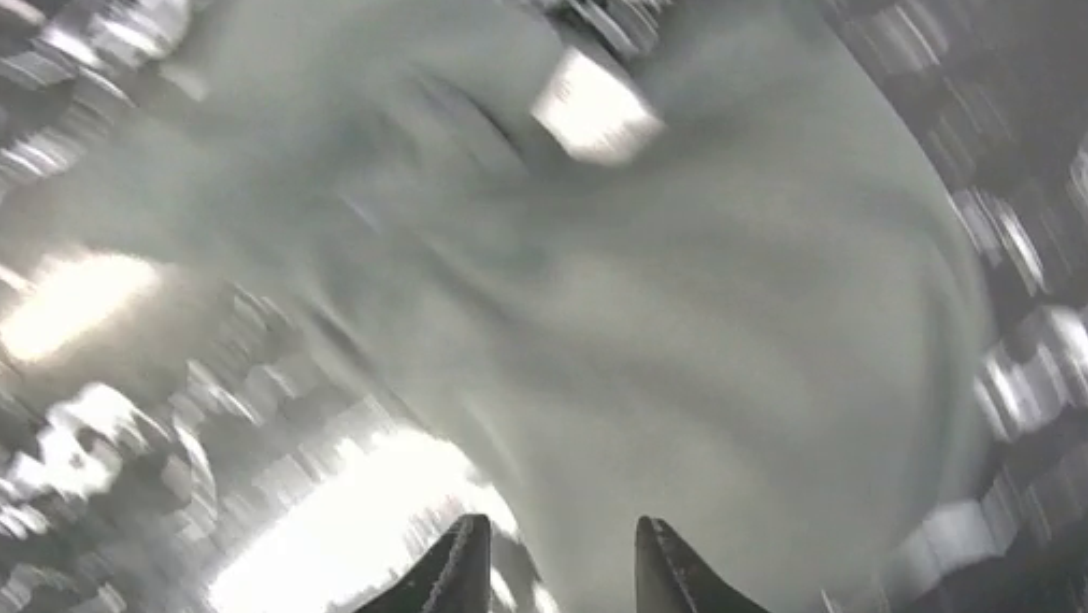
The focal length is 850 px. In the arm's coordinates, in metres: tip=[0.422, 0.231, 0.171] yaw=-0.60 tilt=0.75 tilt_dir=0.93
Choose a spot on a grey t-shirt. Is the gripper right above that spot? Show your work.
Grey t-shirt: at (721, 332)
Where the gripper would land: (547, 426)
Error right in the image ≈ 0.062 m
Error up in the image ≈ 0.033 m
Image right, in the arm's axes = (cos(yaw), sin(yaw)) = (cos(-0.60), sin(-0.60)) = (0.825, -0.565)
Image up, in the arm's axes = (-sin(yaw), cos(yaw)) = (0.565, 0.825)
Move = error right × image right + error up × image up = 0.062 × (0.825, -0.565) + 0.033 × (0.565, 0.825) = (0.070, -0.008) m
Target = tip + move = (0.422, 0.231) + (0.070, -0.008) = (0.492, 0.223) m
Distance to move = √(0.070² + (-0.008)²) = 0.070 m
Lined up (within 0.02 m)? 0.070 ≥ 0.02, so no
